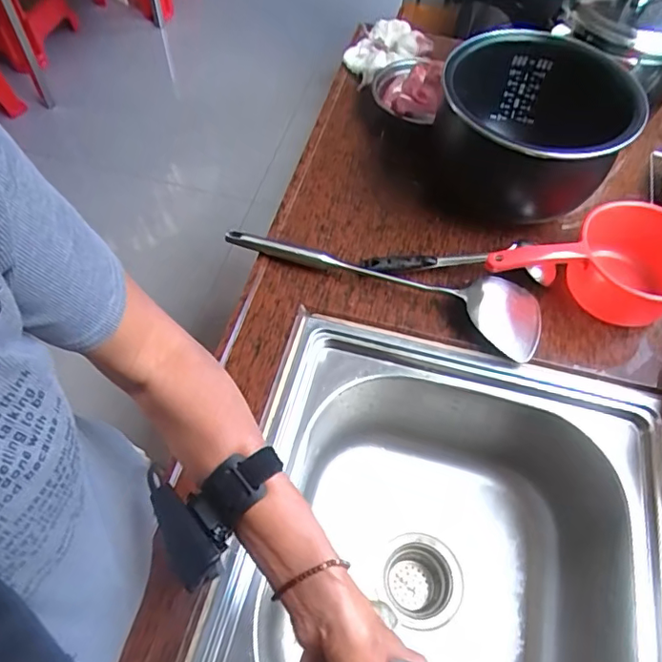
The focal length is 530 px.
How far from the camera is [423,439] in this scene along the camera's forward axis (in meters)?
0.745

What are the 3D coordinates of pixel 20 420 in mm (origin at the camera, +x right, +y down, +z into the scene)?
(-144, 41, 247)

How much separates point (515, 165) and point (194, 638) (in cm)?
56.4

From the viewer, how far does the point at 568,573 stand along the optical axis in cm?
64.8

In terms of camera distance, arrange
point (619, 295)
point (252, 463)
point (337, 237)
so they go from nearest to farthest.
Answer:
point (252, 463), point (619, 295), point (337, 237)

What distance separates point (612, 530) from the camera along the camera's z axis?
594 millimetres

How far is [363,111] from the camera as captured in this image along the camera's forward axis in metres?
0.828

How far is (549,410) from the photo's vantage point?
0.607 metres

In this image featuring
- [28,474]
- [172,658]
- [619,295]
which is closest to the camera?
[28,474]

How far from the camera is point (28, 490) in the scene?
25.0 cm

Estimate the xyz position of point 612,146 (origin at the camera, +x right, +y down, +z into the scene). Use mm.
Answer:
(295, -193, 559)

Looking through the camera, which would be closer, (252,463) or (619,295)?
(252,463)

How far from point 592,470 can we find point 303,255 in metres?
0.411

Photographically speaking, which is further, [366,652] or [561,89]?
[561,89]

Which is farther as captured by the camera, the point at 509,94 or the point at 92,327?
the point at 509,94

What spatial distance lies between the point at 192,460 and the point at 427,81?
668 millimetres

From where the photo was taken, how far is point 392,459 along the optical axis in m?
0.731

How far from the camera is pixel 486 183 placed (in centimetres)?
66.2

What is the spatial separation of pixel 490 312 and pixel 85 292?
1.434ft

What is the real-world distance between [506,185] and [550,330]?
7.06 inches

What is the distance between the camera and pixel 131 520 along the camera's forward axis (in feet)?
1.353

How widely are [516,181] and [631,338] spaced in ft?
0.756

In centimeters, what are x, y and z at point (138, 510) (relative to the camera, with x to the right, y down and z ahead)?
(-15.4, 14.4, 42.9)
